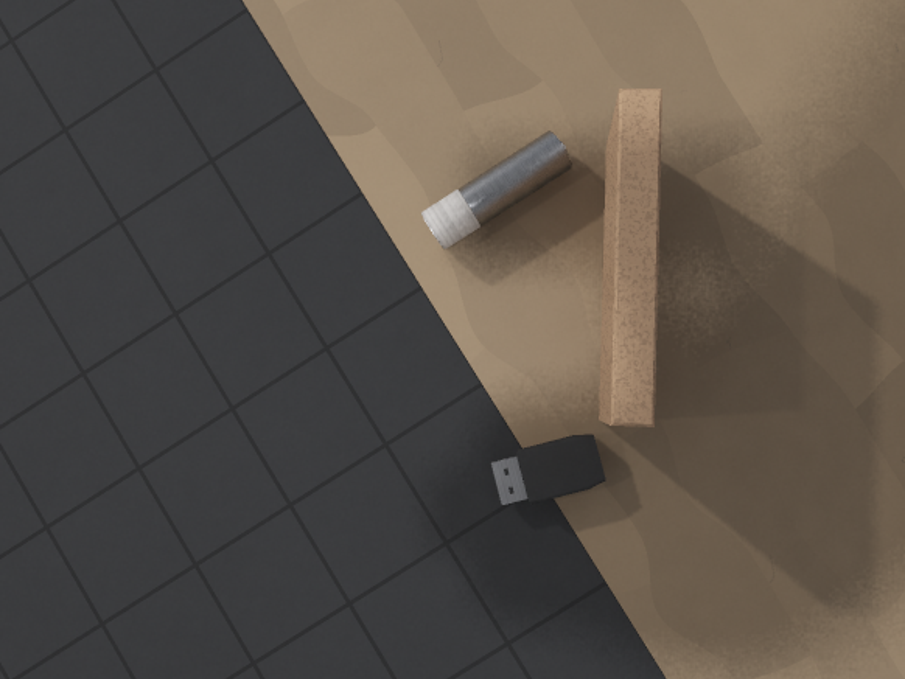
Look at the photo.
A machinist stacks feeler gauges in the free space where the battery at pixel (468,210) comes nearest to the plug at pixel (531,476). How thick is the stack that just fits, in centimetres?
7.0 cm
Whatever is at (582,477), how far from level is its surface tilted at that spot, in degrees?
2 degrees
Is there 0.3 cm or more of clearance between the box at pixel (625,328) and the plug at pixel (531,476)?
yes
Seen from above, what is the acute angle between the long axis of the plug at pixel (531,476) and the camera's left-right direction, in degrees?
15 degrees
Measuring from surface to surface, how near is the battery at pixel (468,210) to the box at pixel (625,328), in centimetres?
1.1 cm
